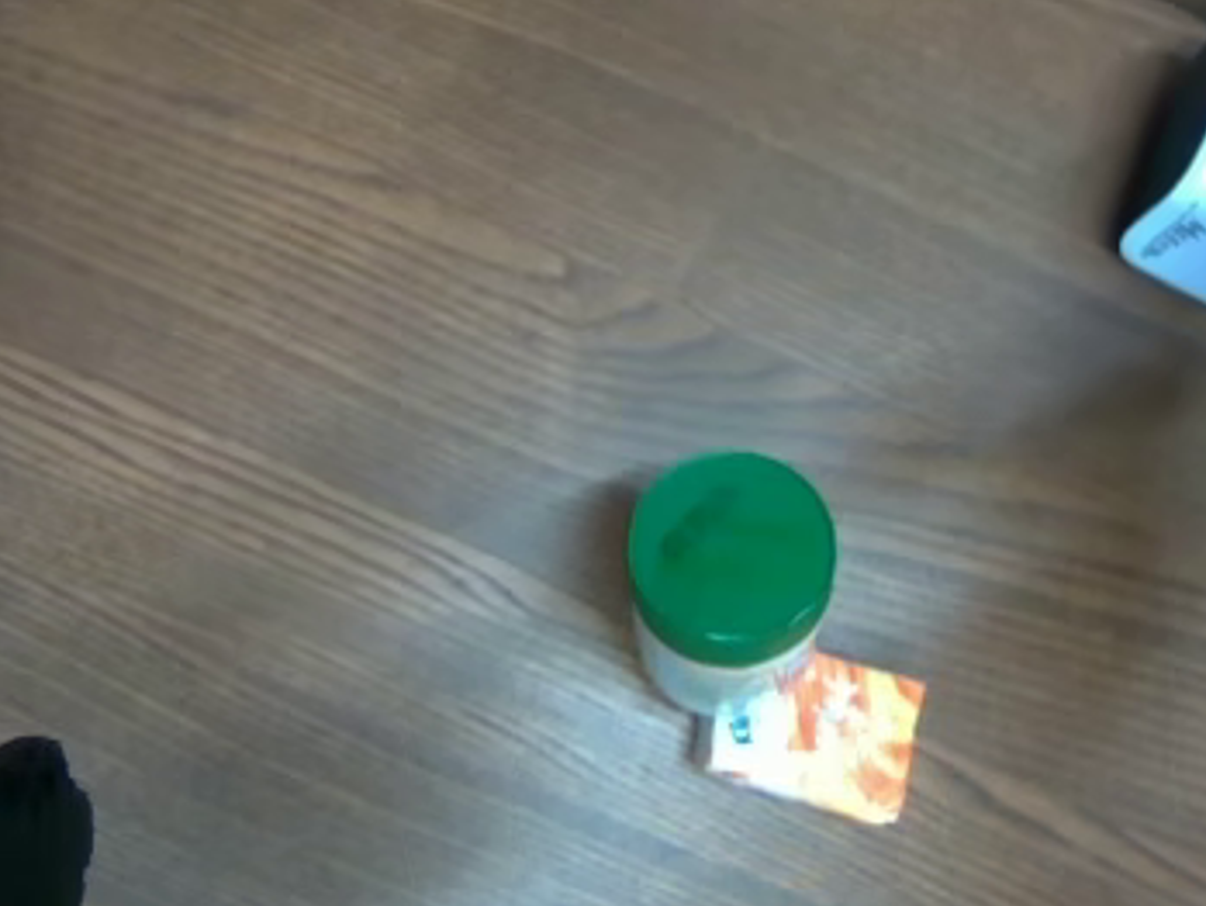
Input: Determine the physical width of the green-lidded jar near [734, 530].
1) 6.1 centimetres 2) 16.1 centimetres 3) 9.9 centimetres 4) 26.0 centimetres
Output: 1)
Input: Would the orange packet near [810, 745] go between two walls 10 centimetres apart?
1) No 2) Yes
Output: 2)
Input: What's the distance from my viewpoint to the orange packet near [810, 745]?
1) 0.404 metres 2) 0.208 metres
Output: 1)
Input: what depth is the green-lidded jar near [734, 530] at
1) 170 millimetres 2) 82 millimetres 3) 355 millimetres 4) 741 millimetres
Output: 3)
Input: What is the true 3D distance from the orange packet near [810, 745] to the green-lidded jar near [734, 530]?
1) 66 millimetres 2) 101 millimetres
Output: 2)
